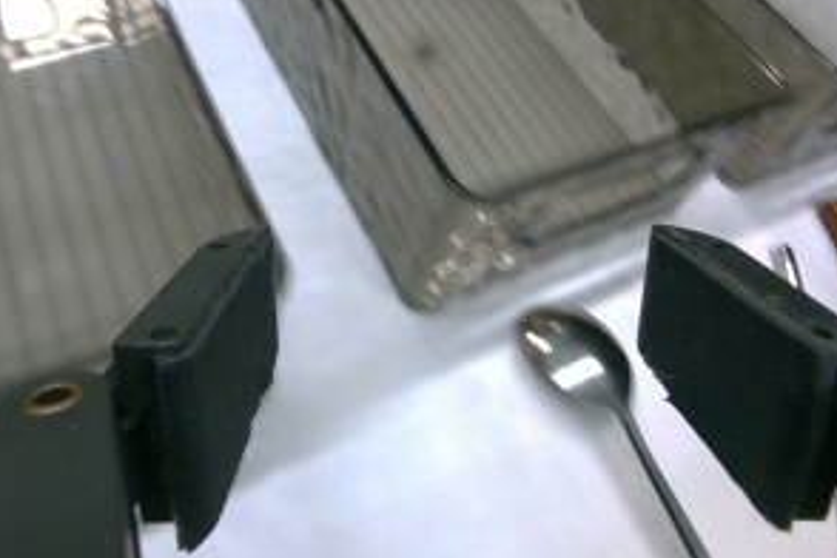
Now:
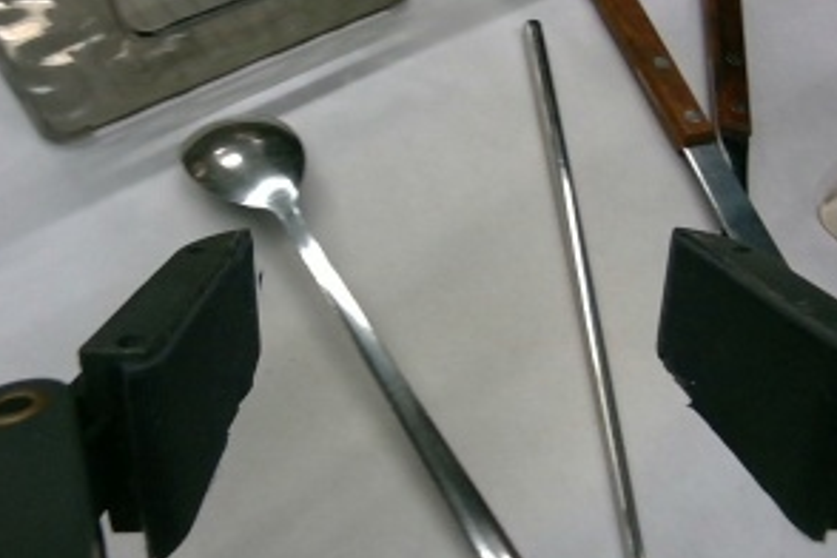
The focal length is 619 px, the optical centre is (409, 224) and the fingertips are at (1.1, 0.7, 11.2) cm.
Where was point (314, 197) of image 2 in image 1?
[630, 395]
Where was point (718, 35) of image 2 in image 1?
out of view
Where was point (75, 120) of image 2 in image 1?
[435, 294]
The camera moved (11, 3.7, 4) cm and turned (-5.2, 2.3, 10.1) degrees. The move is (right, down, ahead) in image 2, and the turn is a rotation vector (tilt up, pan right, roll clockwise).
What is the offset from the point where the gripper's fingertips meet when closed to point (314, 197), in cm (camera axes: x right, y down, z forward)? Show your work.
Match in image 1: (630, 395)
Lens distortion: small
Corrected for the turn = (630, 395) rotated by (5.2, -2.3, -10.1) degrees = (620, 297)
Disparity in x = 620 - 314 = 306 px
Pixels from centre = 620 - 409 = 211 px
Depth = (focal length · move right - pixels from centre · move ahead) / disparity = (619 · 11 - 211 · 4) / 306 = (6809 - 844) / 306 = 5965 / 306 = 19.5 cm
Right of the camera = (x - centre x) · depth / focal length = (314 - 409) · 19.5 / 619 = -3.0 cm
Down from the camera = (y - centre y) · depth / focal length = (197 - 224) · 19.5 / 619 = -0.9 cm
From the fingertips = (right, down, depth) - fingertips = (-3.0, -0.9, 19.5) - (1.1, 0.7, 11.2) = (-4.1, -1.6, 8.3) cm
Would closing now pinch that exact spot? no
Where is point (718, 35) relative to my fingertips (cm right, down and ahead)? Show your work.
Match in image 1: out of view, so can't triangulate
Estimated depth ≈ 25.6 cm
Right of the camera = (x - centre x) · depth / focal length = (718 - 409) · 25.6 / 619 = 12.8 cm
Down from the camera = (y - centre y) · depth / focal length = (35 - 224) · 25.6 / 619 = -7.8 cm
From the fingertips = (right, down, depth) - fingertips = (12.8, -7.8, 25.6) - (1.1, 0.7, 11.2) = (11.7, -8.5, 14.4) cm
Would closing now pinch that exact spot? no
